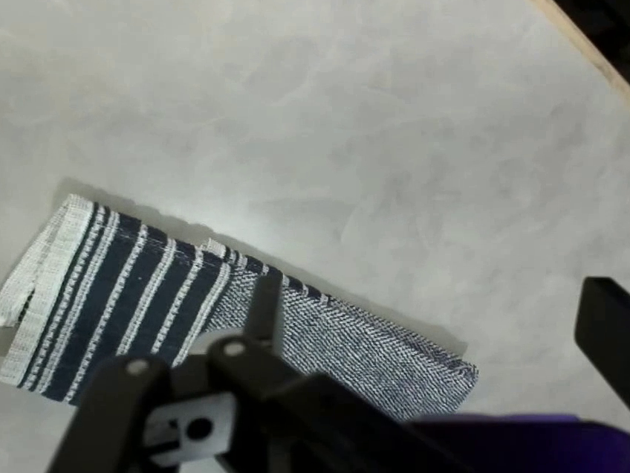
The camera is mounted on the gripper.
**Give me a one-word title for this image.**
Towel

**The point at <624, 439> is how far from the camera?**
9.0 centimetres

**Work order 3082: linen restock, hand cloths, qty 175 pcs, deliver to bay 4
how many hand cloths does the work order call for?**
175 pcs

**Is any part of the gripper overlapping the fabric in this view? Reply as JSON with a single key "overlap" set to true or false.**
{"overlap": true}

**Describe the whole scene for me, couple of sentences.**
A folded dark blue and white cloth, striped at one end and speckled at the other, lies on a pale grey mottled surface. Black gripper parts cover the bottom of the view and poke in at the right. A light wood-coloured edge with something dark beyond it shows in the top right corner.

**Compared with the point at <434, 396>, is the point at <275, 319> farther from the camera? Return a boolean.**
false

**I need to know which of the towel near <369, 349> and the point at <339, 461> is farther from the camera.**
the towel near <369, 349>

